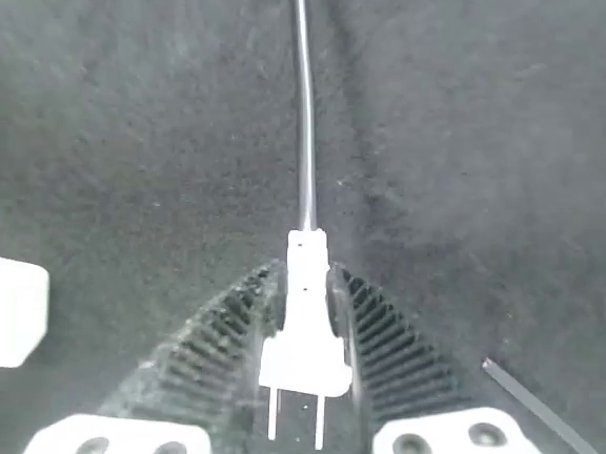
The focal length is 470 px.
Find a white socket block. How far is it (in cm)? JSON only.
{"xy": [24, 281], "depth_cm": 15.4}
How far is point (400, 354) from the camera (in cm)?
9.6
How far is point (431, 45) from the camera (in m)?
0.133
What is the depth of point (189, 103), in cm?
13.9
